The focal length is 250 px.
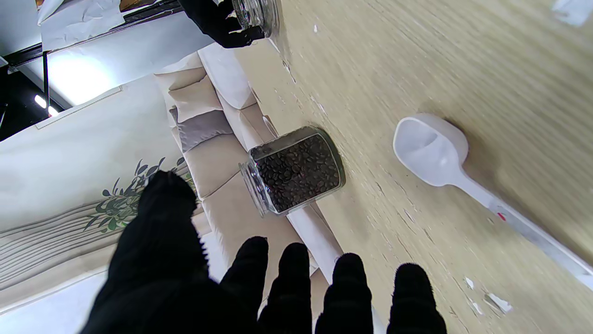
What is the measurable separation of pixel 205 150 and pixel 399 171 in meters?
0.786

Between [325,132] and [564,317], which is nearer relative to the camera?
[564,317]

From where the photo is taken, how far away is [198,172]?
33.98 inches

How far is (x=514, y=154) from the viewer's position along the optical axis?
5.05 inches

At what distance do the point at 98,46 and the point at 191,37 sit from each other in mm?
799

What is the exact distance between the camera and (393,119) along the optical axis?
21.6 cm

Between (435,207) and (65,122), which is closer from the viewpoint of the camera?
(435,207)

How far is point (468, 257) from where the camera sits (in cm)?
20.1

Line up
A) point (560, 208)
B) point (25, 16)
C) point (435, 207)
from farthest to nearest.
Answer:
1. point (25, 16)
2. point (435, 207)
3. point (560, 208)

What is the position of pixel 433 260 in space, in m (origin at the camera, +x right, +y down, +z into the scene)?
(0.147, 0.089, 0.252)

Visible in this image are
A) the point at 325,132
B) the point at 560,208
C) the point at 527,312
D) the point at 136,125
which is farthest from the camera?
the point at 136,125

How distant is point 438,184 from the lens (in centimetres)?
16.3

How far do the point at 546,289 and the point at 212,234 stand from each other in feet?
2.300

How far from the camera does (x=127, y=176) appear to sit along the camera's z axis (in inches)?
34.89

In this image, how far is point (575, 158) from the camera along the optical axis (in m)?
0.104

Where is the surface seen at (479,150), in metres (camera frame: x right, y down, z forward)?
(0.113, -0.012, 0.147)

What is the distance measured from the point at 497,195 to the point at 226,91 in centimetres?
102.8

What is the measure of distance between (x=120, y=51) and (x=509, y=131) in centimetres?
279.0

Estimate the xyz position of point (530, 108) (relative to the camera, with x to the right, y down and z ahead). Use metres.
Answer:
(0.110, -0.029, 0.113)

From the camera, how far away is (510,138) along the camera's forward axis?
0.416ft

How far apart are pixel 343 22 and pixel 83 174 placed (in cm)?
103.2

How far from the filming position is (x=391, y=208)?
290 mm

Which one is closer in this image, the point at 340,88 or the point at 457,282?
the point at 457,282
